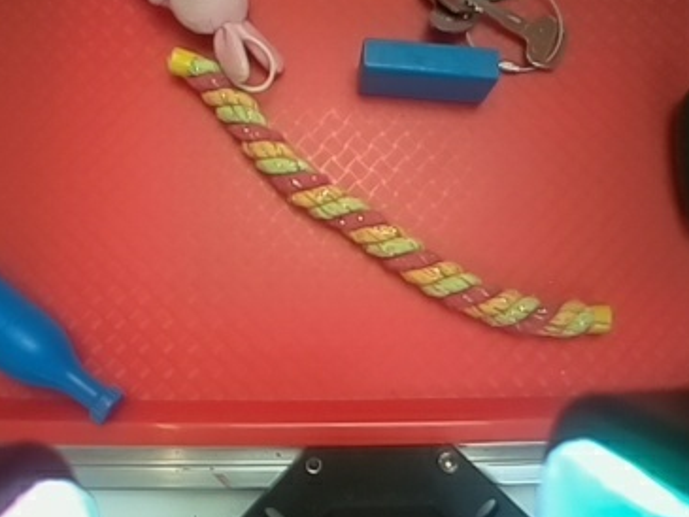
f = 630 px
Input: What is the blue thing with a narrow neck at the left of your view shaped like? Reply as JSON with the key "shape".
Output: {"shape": "bottle"}
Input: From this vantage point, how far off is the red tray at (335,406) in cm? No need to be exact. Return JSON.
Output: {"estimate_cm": 29}
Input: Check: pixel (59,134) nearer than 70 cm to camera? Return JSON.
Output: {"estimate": true}
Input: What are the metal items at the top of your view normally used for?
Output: Keys are used to open and close locks.
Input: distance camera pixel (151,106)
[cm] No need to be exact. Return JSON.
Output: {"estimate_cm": 30}
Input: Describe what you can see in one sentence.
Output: A twisted red, green and yellow rope-like item lies on a red textured surface, with keys attached to a blue block, part of a pink toy and a blue bottle-shaped object around it.
